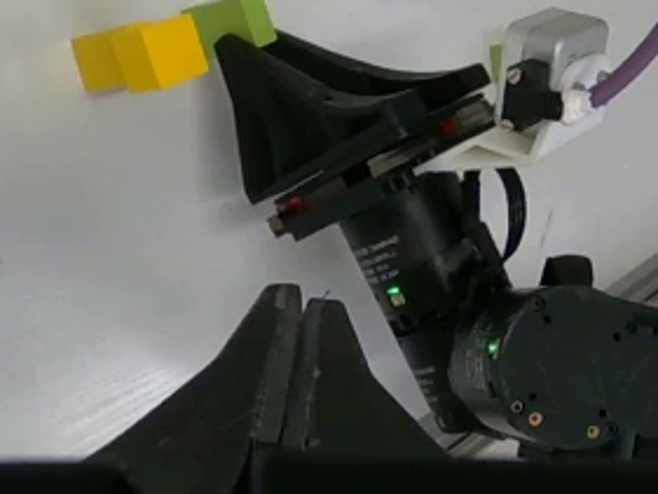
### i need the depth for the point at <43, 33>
Maybe 404 millimeters.

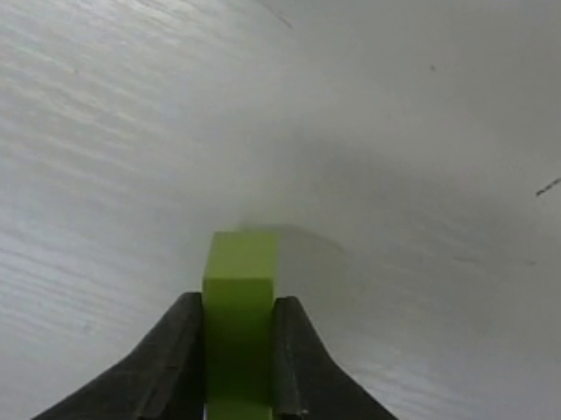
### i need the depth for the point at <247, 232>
Maybe 163 millimeters.

